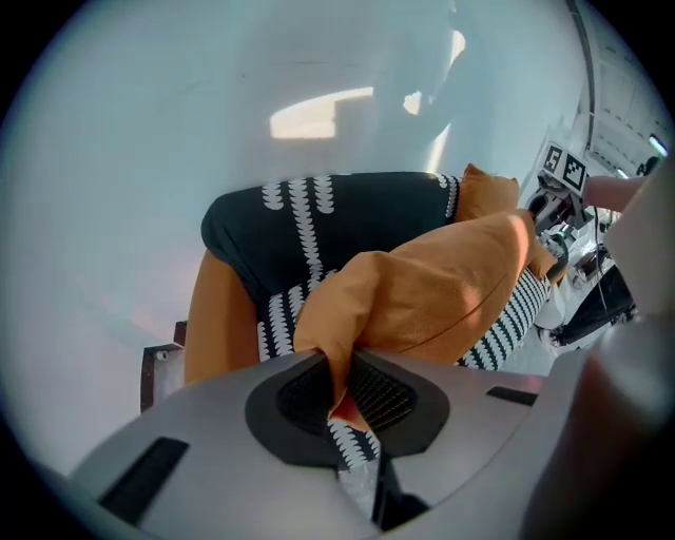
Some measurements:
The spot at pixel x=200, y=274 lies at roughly 325 millimetres from the camera.
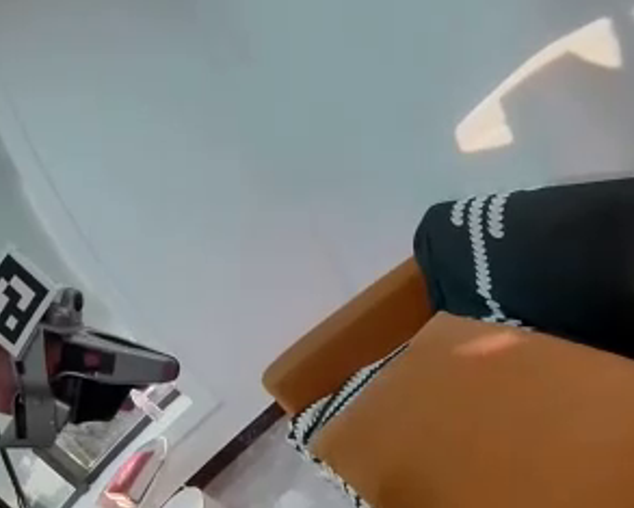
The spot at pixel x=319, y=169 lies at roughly 1490 millimetres from the camera.
